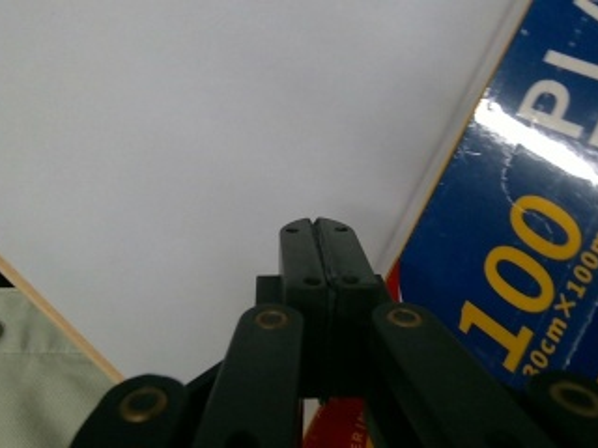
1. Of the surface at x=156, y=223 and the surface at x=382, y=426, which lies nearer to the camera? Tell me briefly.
The surface at x=382, y=426 is the nearer one.
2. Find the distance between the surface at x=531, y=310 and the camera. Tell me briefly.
Approximately 14.0 centimetres.
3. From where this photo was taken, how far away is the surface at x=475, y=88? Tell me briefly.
Estimated at 15.9 centimetres.
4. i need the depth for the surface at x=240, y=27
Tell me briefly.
Approximately 17.2 centimetres.
